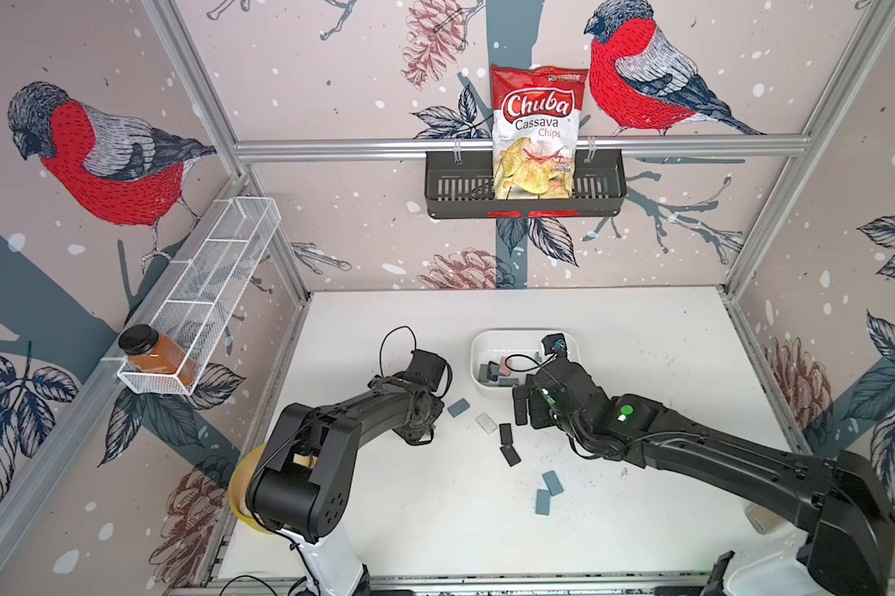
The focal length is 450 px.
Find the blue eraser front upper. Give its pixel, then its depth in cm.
(553, 483), 89.3 cm
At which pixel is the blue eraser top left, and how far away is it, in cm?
(459, 406), 99.9 cm
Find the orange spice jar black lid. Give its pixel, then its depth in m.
(147, 348), 0.602 m
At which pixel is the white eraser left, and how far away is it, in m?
(482, 419), 0.980 m
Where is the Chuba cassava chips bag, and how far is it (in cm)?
(535, 110), 86.6 cm
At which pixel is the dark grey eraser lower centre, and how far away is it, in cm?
(510, 455), 92.6 cm
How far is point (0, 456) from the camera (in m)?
0.521
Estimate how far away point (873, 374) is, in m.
0.818
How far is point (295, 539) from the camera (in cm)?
51.9
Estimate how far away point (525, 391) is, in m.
0.724
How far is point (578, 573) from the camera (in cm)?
80.9
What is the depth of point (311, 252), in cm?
119.0
